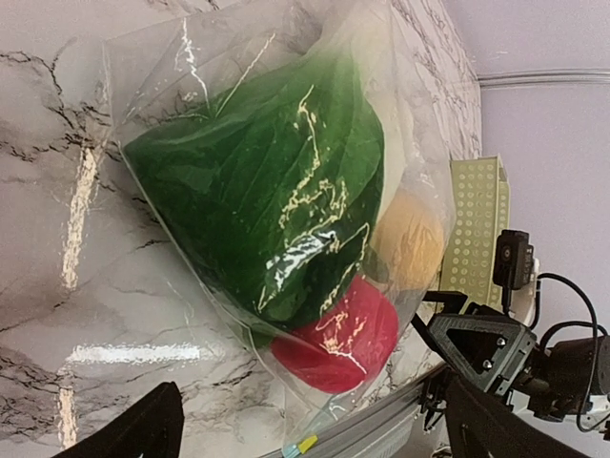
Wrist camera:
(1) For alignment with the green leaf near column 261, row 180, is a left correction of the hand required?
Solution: Yes
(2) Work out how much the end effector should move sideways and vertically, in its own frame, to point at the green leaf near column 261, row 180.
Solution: Left by 20 mm / up by 57 mm
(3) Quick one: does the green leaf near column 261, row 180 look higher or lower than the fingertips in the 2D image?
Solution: Higher
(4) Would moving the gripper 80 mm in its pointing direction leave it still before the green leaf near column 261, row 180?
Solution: No
